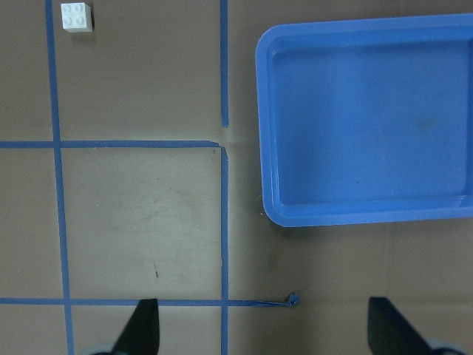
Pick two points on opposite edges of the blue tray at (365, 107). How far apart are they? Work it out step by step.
Actual size ≈ 25.8 cm
Edge pixels: (363, 20), (373, 222)
Apparent size = √((373 - 363)² + (222 - 20)²) = 202 px
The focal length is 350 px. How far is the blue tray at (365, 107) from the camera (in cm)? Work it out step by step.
Distance = focal length · actual size / apparent size = 350 · 25.8 / 202 = 44.7 cm
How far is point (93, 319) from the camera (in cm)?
52.4
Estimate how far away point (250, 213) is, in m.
0.497
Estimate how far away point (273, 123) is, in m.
0.469
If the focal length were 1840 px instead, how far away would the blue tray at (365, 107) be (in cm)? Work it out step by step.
Distance = focal length · actual size / apparent size = 1840 · 25.8 / 202 = 235.0 cm
